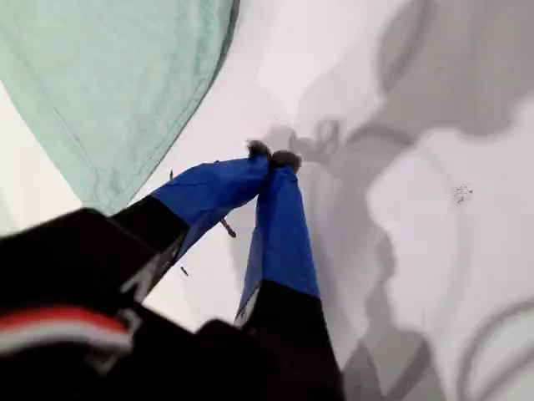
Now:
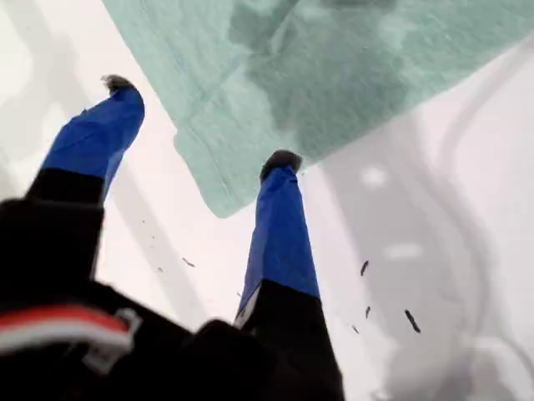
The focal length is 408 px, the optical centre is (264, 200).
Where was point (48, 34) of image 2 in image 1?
out of view
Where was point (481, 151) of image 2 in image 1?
out of view
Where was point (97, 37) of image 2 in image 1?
out of view
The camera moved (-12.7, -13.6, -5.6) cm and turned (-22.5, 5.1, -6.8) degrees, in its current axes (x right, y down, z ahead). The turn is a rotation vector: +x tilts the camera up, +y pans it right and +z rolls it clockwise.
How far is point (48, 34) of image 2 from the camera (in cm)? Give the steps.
Match in image 1: out of view, so can't triangulate
Estimated depth ~ 33.7 cm
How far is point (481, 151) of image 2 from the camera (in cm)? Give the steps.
Match in image 1: out of view, so can't triangulate
Estimated depth ~ 17.8 cm
